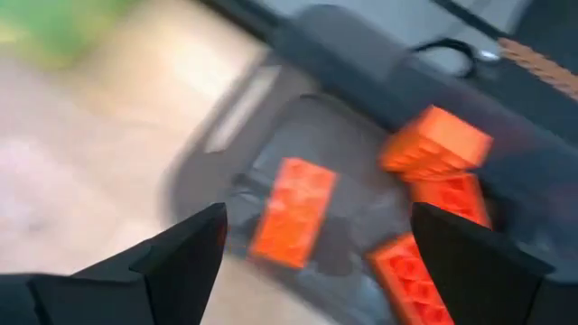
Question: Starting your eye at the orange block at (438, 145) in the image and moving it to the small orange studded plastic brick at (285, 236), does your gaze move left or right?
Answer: left

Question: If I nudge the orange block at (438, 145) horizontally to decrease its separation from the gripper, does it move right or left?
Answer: left

